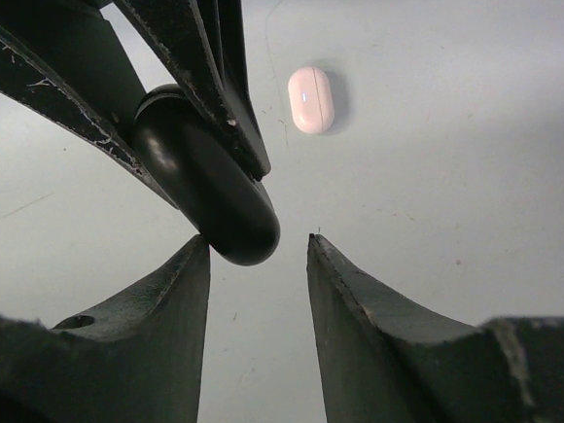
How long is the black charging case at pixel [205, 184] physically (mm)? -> About 62 millimeters.
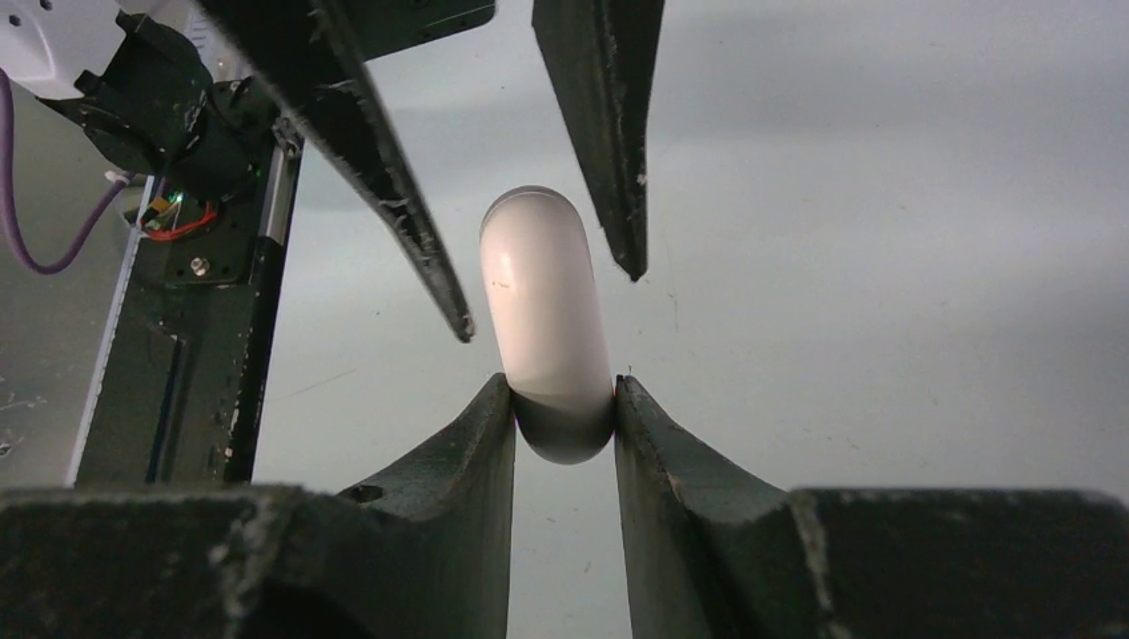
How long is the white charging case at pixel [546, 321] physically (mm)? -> About 63 millimeters.
